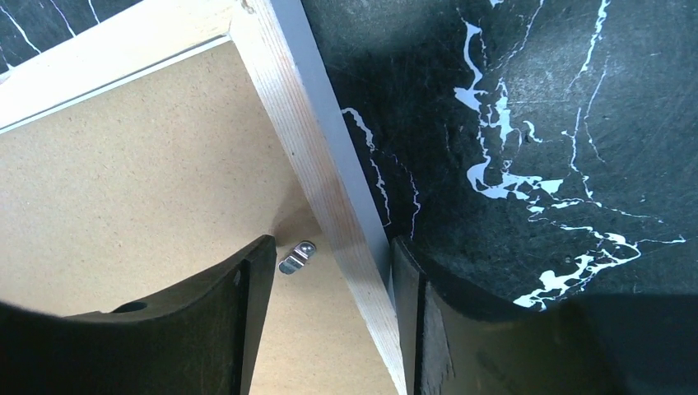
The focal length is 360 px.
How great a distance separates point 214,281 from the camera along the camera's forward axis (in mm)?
91

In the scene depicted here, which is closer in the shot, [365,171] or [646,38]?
[646,38]

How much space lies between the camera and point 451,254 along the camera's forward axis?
5.85 inches

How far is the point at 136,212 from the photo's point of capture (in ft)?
0.561

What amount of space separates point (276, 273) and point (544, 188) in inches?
4.70

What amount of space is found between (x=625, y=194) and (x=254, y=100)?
130 mm

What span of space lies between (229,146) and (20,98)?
78mm

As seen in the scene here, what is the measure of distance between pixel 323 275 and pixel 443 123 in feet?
0.283

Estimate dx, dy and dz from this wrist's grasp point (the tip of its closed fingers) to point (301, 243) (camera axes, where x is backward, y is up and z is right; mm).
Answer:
(-6, -1, -13)

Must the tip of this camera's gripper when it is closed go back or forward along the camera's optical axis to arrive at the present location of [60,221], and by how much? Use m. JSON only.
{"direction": "forward", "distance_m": 0.040}

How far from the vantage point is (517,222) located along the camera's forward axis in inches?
5.24

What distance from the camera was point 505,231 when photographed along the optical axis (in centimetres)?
13.6

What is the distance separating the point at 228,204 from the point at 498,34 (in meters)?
0.119

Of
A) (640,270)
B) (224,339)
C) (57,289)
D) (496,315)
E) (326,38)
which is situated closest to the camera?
(496,315)

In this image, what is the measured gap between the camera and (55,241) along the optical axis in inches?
7.90

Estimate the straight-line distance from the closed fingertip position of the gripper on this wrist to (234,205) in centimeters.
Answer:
4.5

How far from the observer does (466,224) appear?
0.454ft

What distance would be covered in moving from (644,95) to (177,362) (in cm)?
13.4

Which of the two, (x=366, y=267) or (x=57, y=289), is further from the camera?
(x=57, y=289)

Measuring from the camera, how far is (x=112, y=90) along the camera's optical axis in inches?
5.34

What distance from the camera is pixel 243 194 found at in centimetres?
14.9

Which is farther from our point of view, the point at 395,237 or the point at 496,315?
the point at 395,237

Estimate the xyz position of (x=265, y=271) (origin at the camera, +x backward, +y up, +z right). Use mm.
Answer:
(-130, -26, -31)

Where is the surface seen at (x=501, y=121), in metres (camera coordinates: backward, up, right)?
(-0.114, 0.026, 0.049)

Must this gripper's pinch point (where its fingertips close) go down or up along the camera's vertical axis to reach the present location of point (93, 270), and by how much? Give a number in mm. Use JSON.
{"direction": "down", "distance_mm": 23}

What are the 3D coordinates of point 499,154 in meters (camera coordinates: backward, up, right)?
(-0.120, 0.016, 0.050)

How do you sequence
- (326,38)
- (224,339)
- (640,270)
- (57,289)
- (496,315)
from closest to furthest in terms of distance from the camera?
1. (496,315)
2. (224,339)
3. (326,38)
4. (640,270)
5. (57,289)
